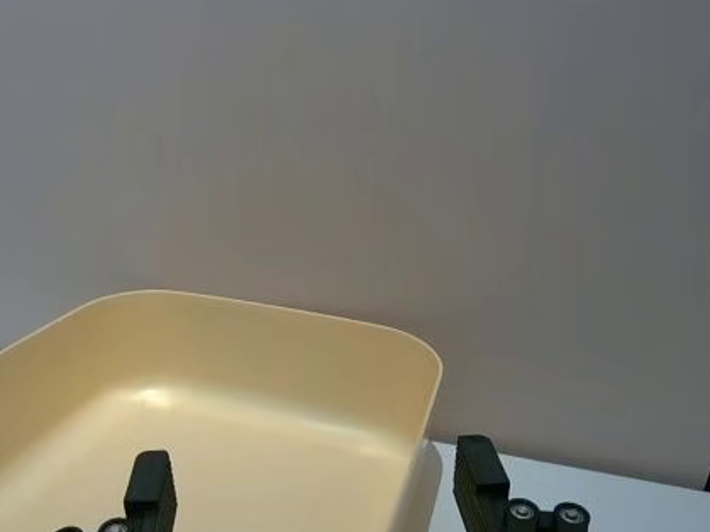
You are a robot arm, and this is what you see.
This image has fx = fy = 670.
Q: Let me check the distance from the point at <402, 55> to the point at <122, 473>. Give it in cm. No need to be exact.
A: About 30 centimetres.
Q: Does the point at <602, 173> lie beyond 20 centimetres of the camera? Return a boolean.
A: True
Q: What's the depth of the point at <643, 459> in this frame, in cm? No need to be exact.
A: About 42 centimetres.
Q: closer one? the point at <207, 212> / the point at <402, 55>
A: The point at <402, 55>.
Q: depth from camera for the point at <443, 232>
Give it in cm. No need to be exact.
A: About 40 centimetres.
